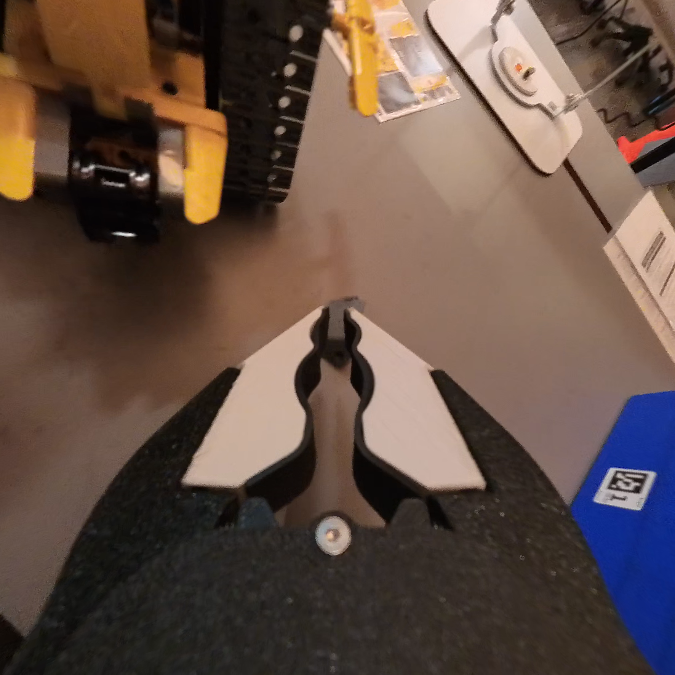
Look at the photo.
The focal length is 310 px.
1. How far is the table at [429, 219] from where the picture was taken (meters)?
0.261
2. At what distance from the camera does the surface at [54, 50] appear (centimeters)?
8.6
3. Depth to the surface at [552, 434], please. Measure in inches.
10.4
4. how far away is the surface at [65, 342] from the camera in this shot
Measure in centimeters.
14.4
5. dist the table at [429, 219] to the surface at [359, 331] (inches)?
7.5
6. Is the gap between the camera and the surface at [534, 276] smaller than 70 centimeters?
yes
